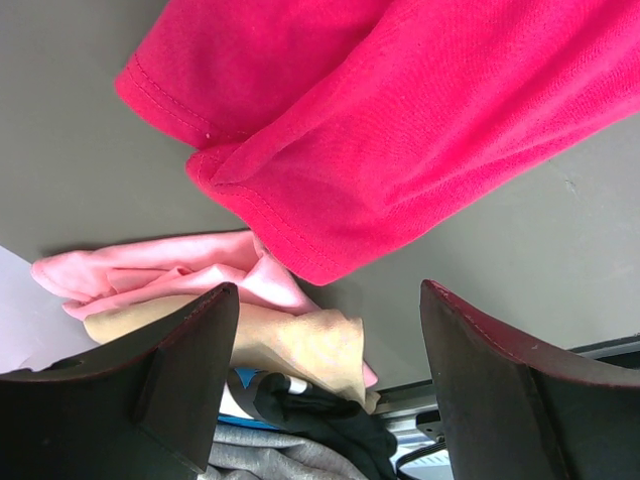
distance camera the point at (x=114, y=446)
Answer in centimeters.
Answer: 6.6
what is distance of the point at (x=213, y=103) to the camera
Answer in centimeters.
Answer: 16.9
Distance from camera: which is greater, the point at (x=503, y=224) or the point at (x=122, y=360)?
Answer: point at (x=503, y=224)
